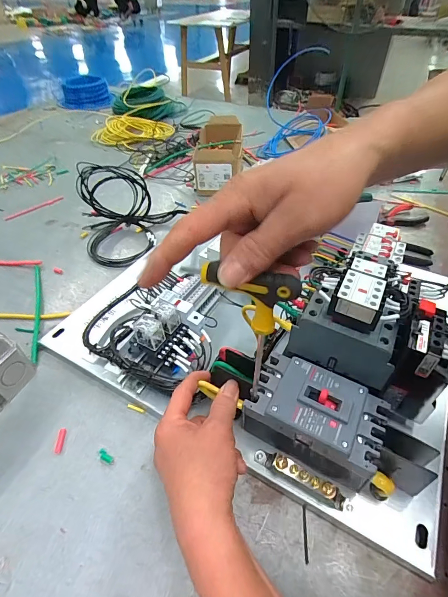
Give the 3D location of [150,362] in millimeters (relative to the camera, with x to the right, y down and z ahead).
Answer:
(-94, 81, 437)

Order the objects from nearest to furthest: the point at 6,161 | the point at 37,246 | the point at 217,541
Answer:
the point at 217,541, the point at 37,246, the point at 6,161

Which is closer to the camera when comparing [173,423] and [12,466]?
[173,423]

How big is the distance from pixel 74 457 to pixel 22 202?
62.6 cm

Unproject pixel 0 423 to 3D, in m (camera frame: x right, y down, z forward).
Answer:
(-0.262, 0.146, 0.407)

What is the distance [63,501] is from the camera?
0.353 m

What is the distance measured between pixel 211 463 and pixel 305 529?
12.9 cm

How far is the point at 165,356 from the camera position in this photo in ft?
1.371

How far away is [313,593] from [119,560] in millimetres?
174

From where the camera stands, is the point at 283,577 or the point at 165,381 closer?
the point at 283,577

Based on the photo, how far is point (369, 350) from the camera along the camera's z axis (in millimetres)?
332

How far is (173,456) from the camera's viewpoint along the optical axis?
292 mm

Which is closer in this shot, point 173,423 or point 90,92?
point 173,423

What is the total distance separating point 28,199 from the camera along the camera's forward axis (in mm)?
778

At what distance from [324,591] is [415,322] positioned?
0.251 m

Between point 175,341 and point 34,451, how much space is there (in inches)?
7.63

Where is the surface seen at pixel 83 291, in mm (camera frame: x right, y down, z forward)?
(-233, -14, 563)

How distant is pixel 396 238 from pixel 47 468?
0.555 m

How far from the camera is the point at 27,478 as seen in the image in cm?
36.8

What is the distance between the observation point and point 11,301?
0.538 metres

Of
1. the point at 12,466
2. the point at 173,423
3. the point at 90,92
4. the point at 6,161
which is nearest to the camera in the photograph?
the point at 173,423

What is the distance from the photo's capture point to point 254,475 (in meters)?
0.360

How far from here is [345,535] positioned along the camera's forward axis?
1.056 ft
